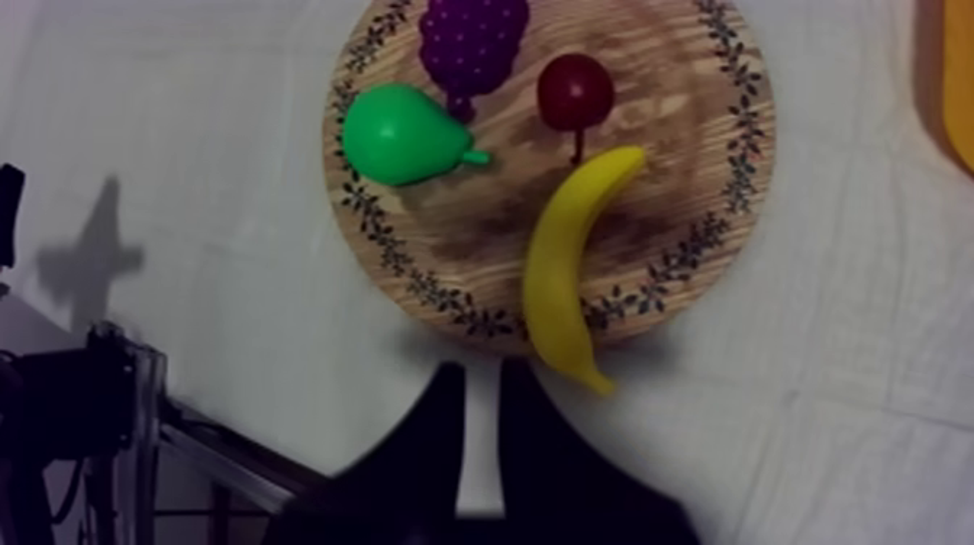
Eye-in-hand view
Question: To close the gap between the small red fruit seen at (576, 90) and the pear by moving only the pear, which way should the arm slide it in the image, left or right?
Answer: right

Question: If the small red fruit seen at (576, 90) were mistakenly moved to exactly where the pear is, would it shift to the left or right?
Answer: left

